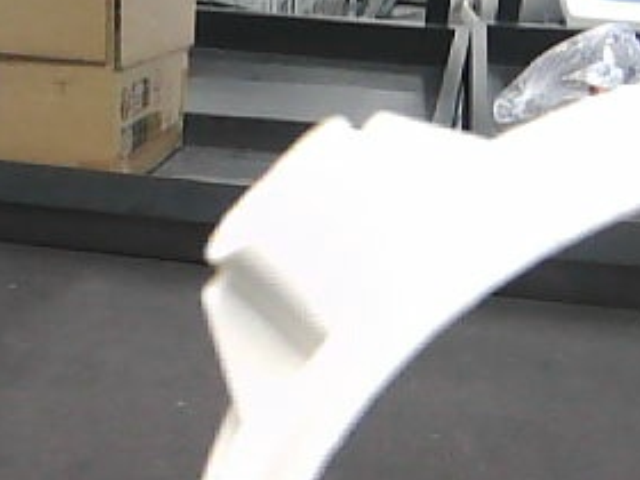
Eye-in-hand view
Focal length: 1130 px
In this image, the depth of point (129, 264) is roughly ninety-four centimetres.
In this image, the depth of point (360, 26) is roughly one hundred seventy-two centimetres.
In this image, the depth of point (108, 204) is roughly ninety-three centimetres.
